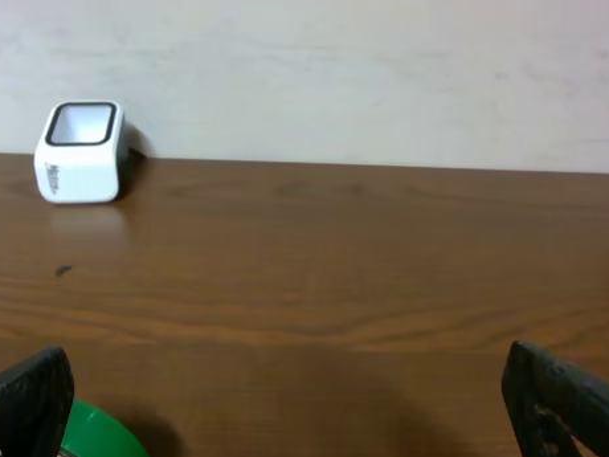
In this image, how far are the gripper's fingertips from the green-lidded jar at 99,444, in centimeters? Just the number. 13.8
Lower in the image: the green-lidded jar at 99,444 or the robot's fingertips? the green-lidded jar at 99,444
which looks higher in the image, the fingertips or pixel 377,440 the fingertips
